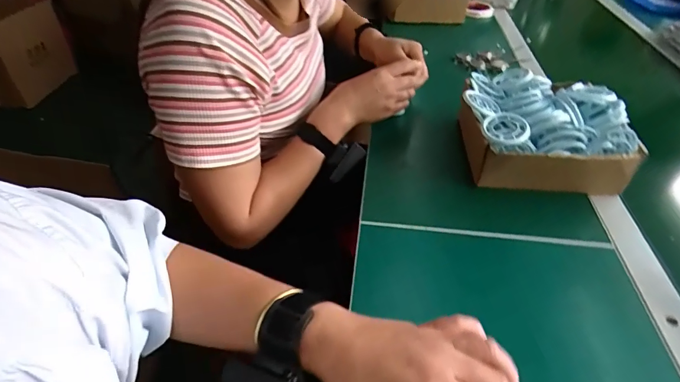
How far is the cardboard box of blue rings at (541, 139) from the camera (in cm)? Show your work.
Endpoints: (461, 136), (647, 149)
Actual size ≈ 26.8 cm
Size in pixels = sqrt((647 - 461)^2 + (149 - 136)^2) = 186 px
Focal length ≈ 390 px
Depth = focal length * actual size / size in pixels = 390 * 26.8 / 186 = 56.2 cm
